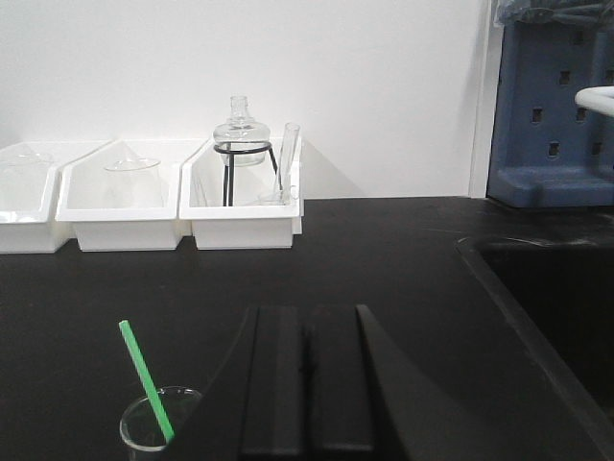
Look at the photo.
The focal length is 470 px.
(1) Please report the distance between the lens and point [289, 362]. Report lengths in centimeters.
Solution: 8.8 centimeters
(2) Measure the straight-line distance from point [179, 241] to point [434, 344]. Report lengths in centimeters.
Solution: 38.2 centimeters
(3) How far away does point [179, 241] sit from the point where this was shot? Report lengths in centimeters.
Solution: 66.5 centimeters
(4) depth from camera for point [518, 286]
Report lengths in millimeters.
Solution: 647 millimeters
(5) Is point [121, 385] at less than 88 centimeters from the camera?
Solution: Yes
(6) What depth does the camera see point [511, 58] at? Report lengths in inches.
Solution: 29.0 inches
